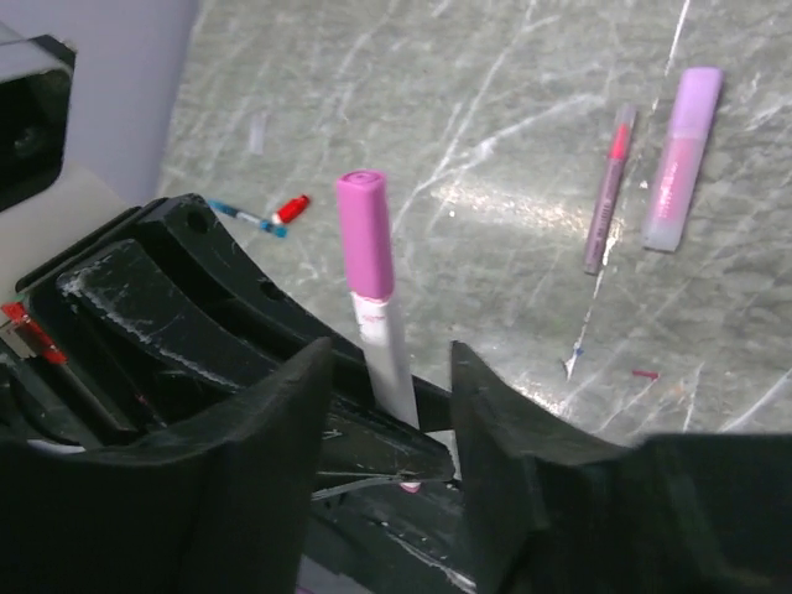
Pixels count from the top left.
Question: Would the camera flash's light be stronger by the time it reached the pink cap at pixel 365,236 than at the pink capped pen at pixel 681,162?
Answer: yes

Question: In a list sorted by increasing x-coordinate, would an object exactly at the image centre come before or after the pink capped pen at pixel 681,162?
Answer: before

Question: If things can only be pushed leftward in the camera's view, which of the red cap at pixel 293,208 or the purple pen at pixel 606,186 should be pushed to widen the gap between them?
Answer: the red cap

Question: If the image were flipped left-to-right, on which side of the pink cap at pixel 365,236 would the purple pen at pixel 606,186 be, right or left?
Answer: left

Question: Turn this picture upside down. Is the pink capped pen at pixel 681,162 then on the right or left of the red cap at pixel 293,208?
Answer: left

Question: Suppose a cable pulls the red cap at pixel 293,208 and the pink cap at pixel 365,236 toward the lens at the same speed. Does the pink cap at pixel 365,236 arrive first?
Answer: yes

